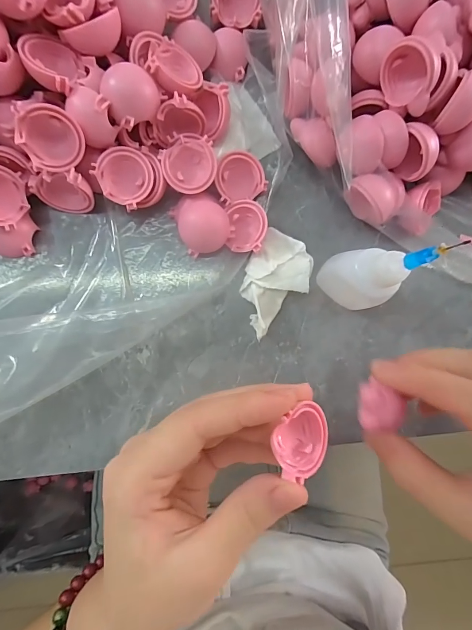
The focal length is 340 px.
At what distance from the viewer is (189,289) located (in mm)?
205

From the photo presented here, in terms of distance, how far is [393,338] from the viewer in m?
0.22

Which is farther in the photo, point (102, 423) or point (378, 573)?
point (378, 573)

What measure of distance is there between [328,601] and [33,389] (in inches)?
12.29

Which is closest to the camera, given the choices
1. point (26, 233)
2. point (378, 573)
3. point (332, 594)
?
point (26, 233)

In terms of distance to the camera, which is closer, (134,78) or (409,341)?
(134,78)

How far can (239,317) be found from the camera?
0.21 m

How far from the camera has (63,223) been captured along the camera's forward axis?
0.660ft

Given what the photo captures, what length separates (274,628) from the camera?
0.860ft

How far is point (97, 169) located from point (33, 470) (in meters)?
0.17

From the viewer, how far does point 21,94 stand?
174 millimetres

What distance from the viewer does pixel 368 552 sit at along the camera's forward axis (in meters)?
0.35

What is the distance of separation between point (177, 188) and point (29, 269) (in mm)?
99

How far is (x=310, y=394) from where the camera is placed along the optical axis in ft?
0.48

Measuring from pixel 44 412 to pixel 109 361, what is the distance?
0.150 feet

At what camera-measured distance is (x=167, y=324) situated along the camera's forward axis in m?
0.20

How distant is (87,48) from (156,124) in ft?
0.14

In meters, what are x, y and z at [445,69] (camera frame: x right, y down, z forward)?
(0.102, -0.119, 0.165)

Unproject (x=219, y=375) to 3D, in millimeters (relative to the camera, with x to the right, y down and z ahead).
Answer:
(-10, 36, 205)

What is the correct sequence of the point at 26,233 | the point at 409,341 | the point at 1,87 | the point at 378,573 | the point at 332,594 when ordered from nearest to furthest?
the point at 1,87, the point at 26,233, the point at 409,341, the point at 332,594, the point at 378,573

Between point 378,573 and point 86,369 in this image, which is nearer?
point 86,369

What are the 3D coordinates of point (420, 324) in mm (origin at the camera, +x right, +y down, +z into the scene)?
(118, 6, 217)

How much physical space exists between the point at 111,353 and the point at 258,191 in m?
0.13
